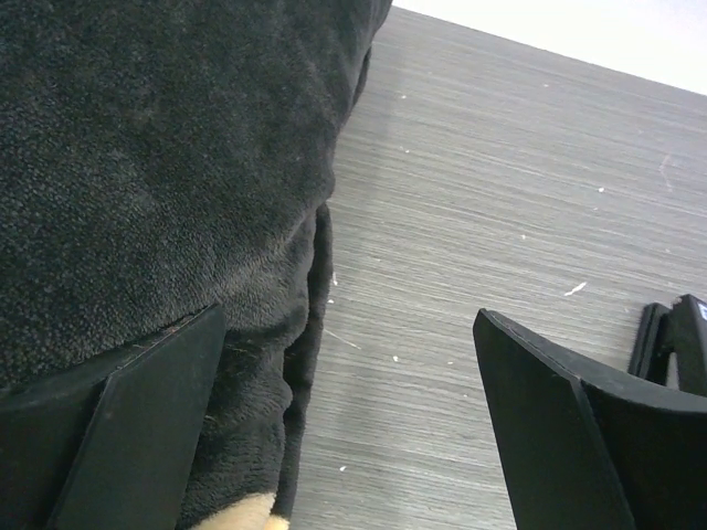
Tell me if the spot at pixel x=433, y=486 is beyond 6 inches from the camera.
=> yes
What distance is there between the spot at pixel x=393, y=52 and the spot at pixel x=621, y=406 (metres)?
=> 0.426 metres
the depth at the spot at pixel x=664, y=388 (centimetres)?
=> 7.8 centimetres
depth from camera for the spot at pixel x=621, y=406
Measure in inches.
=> 2.7 inches
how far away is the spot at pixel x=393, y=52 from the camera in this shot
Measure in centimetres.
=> 42.4 centimetres
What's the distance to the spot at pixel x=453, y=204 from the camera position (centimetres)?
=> 33.9 centimetres
